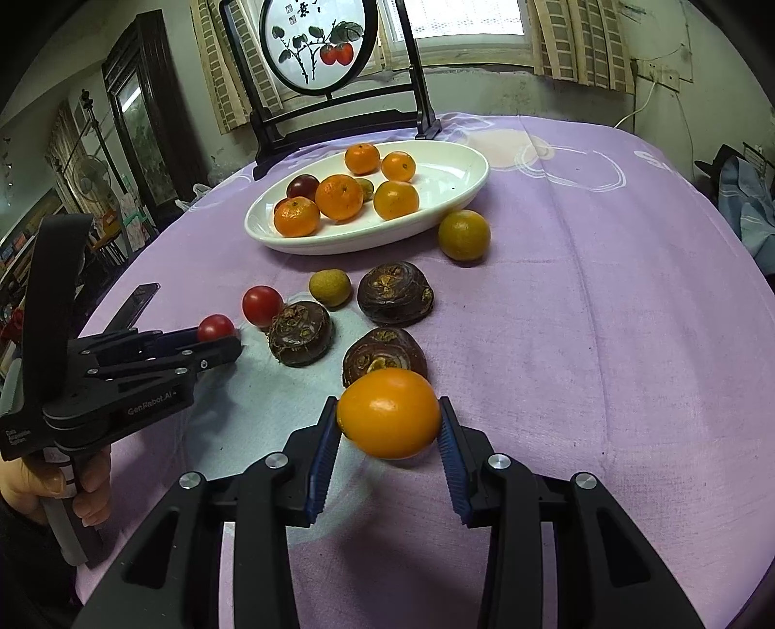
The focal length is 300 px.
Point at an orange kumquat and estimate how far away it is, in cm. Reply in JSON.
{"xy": [390, 411], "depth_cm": 10.0}
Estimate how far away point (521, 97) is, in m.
0.730
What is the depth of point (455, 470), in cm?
8.3
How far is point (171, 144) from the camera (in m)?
1.000
